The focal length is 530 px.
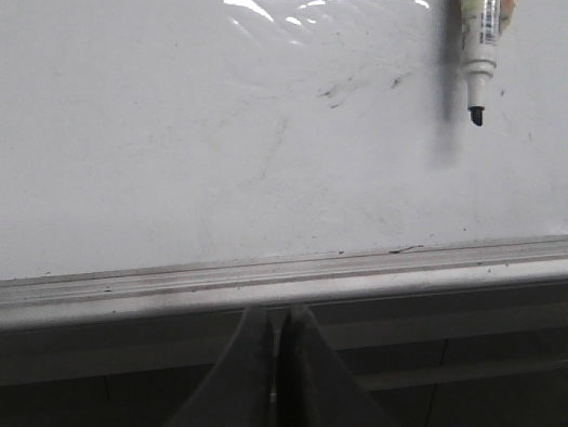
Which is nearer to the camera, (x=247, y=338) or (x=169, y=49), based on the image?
(x=247, y=338)

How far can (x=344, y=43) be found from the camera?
0.781 ft

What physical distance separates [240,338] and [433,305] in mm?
150

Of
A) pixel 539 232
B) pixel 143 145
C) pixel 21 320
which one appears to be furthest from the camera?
pixel 539 232

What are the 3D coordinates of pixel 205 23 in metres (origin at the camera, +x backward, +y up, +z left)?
(-0.229, 0.083, 0.034)

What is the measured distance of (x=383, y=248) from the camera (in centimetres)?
22.8

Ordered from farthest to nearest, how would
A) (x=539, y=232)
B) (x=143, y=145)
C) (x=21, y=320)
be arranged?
(x=539, y=232) → (x=143, y=145) → (x=21, y=320)

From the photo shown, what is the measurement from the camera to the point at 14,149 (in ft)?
0.69

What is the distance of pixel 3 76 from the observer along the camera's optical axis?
0.21 meters

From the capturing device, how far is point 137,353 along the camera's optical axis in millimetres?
205

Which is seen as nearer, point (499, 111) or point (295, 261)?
point (295, 261)

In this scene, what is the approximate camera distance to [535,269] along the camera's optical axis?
0.23m

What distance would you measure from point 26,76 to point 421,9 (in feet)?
0.57

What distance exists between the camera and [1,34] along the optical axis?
0.21 meters

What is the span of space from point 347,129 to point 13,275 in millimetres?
147

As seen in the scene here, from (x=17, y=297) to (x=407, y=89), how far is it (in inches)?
7.15

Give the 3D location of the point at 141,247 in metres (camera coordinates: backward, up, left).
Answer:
(-0.212, -0.013, 0.057)

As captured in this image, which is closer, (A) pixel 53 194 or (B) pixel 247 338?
(B) pixel 247 338

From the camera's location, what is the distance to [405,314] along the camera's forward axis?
226 millimetres

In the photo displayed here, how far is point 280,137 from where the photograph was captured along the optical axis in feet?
0.75

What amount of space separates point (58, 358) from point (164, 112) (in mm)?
104

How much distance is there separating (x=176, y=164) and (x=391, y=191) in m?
0.09

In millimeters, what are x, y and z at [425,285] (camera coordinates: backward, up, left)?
(-226, -30, -59)
